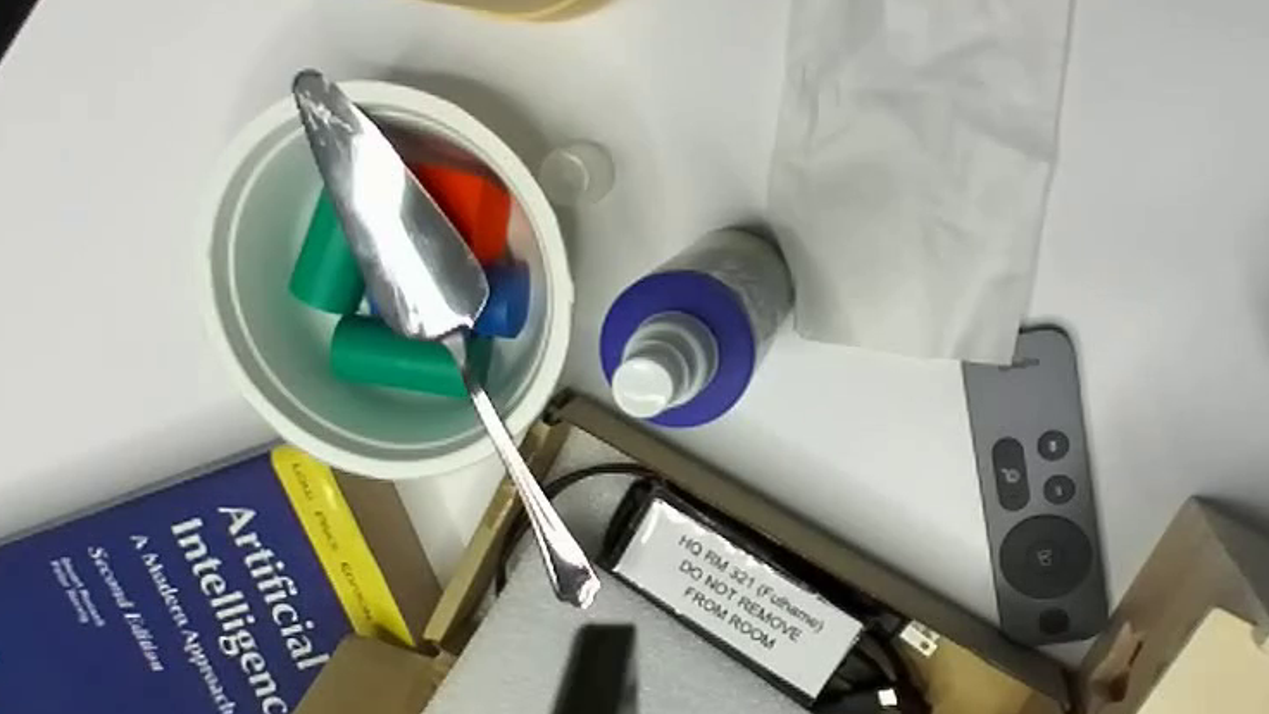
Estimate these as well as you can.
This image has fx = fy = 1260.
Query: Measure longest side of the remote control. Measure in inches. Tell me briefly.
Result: I'd say 5.3 inches.
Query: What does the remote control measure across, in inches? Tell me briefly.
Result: 1.8 inches wide.
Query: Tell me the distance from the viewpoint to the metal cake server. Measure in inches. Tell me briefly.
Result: The camera is 19.1 inches from the metal cake server.
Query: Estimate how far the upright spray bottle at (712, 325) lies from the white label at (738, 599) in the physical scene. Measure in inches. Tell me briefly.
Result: About 6.6 inches.
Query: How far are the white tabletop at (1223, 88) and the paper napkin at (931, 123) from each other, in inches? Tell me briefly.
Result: My estimate is 4.3 inches.
